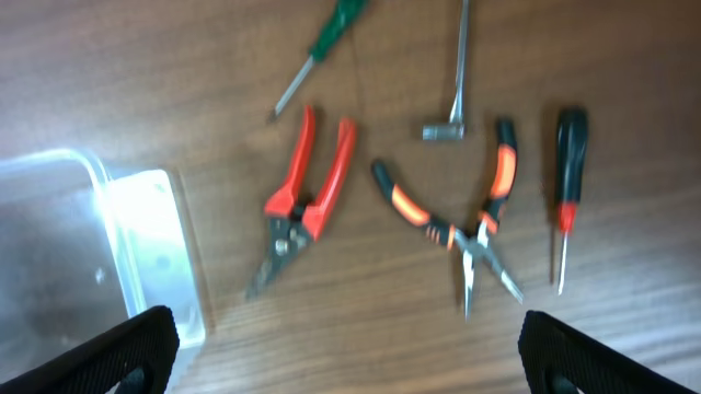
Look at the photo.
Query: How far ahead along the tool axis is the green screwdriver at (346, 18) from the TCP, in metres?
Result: 0.24
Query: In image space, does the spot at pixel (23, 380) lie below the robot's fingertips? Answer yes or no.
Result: Yes.
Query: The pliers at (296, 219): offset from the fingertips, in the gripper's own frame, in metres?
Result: left 0.04, down 0.07, forward 0.19
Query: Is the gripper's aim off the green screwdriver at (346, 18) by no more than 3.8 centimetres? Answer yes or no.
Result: No.
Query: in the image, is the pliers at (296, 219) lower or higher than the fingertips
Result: Higher.
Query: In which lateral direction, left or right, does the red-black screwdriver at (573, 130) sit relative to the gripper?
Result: right
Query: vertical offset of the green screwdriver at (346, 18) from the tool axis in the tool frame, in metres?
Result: up 0.08
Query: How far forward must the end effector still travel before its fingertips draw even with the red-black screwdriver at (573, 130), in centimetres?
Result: 19
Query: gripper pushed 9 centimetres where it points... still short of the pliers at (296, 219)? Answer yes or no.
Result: Yes.
